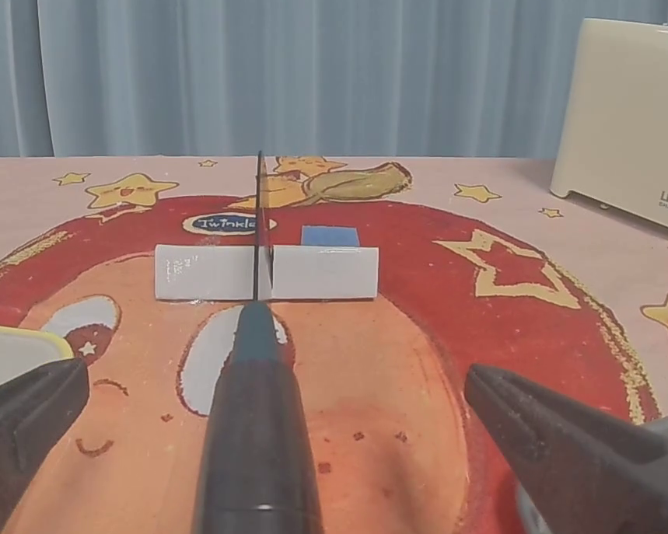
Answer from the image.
The distance of the surface at (224, 29) from the white holder at (201, 271) is about 0.751m.
The camera depth at the white holder at (201, 271) is 0.201m.
The camera is separated from the surface at (316, 266) by 0.209m.
Relative to the camera, the surface at (283, 222) sits at a depth of 0.289m.
